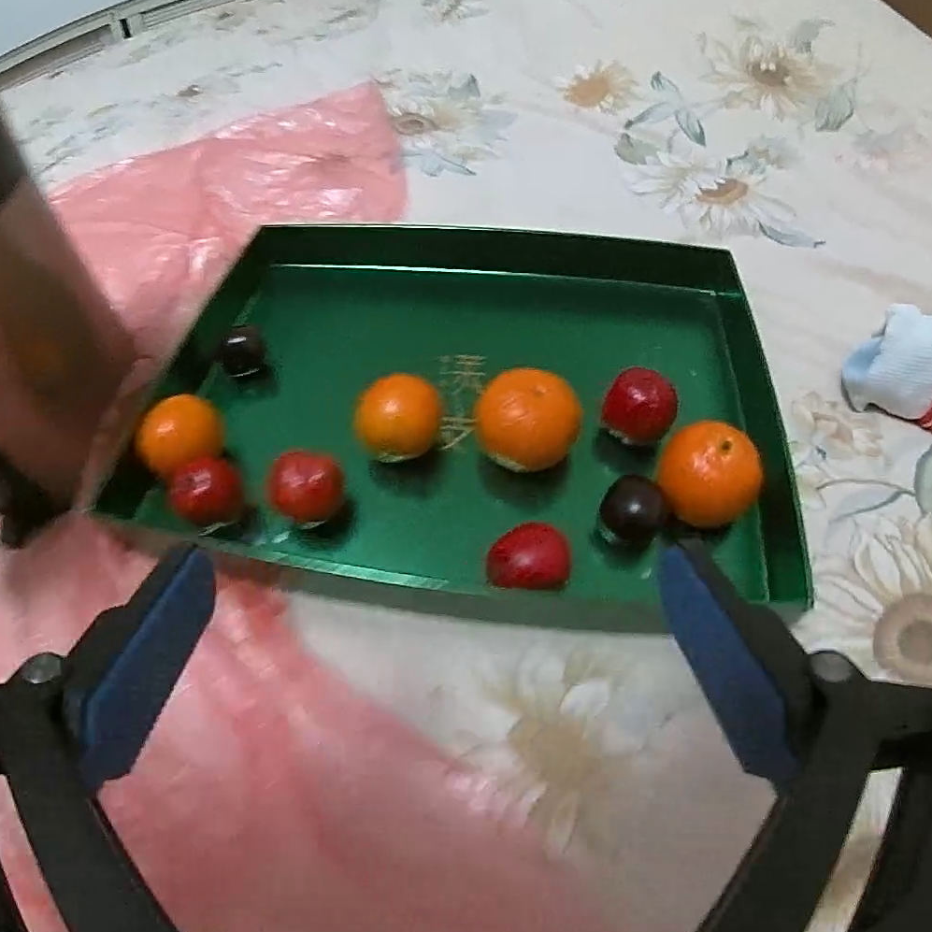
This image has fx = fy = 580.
Question: Measure how far the pink plastic sheet at <299, 830> and the tray at <346, 308> are from each other. (Unit: centimeters) Tell me briefly.
Answer: They're about 27.1cm apart.

Question: Between the kettle at <23, 362> and the large orange at <527, 412>, what's the distance? (Unit: centimeters) Tell me briefly.
Answer: Just about 22.9cm.

Question: Which has more distance from the camera: the kettle or the tray? Tell me briefly.
Answer: It's the tray.

